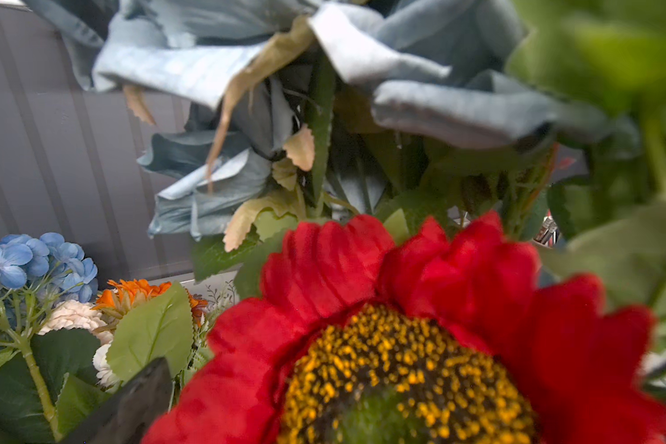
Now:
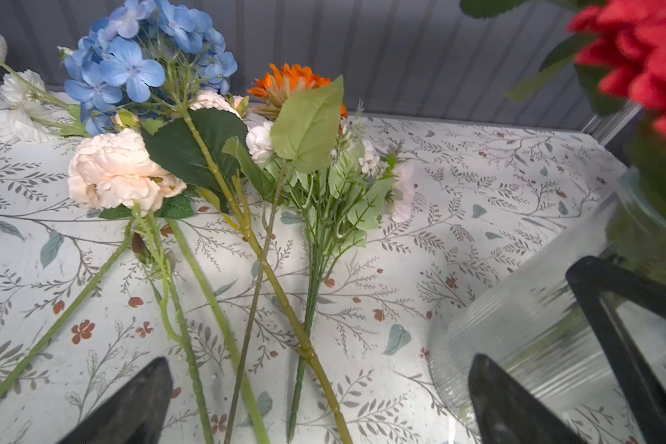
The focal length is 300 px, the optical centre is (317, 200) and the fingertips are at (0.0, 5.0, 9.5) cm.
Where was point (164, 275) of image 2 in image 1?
out of view
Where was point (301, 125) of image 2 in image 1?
[146, 337]
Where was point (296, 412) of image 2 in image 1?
out of view
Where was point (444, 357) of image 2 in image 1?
out of view
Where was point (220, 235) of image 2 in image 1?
out of view
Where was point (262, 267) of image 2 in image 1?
out of view
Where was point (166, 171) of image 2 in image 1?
out of view
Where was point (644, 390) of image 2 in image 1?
out of view
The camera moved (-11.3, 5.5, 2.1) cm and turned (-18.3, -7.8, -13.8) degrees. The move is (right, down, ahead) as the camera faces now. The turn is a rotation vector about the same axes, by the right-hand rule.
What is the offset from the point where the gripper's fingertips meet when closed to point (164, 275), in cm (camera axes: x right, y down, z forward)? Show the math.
Match in image 1: out of view, so can't triangulate
Estimated depth ≈ 23.7 cm
Right of the camera ≈ -12.1 cm
Down from the camera ≈ 5.5 cm
From the fingertips = (right, down, depth) − fingertips = (-12.1, 5.5, 23.7) − (0.0, 5.0, 9.5) = (-12.1, 0.5, 14.2) cm
Between the fingers? no
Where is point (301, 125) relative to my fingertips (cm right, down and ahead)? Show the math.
Match in image 1: (146, 337)
Lens distortion: small
Without the rotation = (146, 337) rotated by (18.3, 7.8, 13.8) degrees = (192, 195)
Shift in x = 192 − 301 = -109 px
Pixels from centre = 192 − 317 = -125 px
Depth = (focal length × move right − pixels from centre × move ahead) ÷ shift = (300 × (-11.3) − (-125) × 2.1) ÷ (-109) = (-3390 − (-262.5)) ÷ (-109) = -3127.5 ÷ (-109) = 28.7 cm
Right of the camera ≈ -1.6 cm
Down from the camera ≈ -6.7 cm
From the fingertips = (right, down, depth) − fingertips = (-1.6, -6.7, 28.7) − (0.0, 5.0, 9.5) = (-1.6, -11.7, 19.2) cm
Between the fingers? no
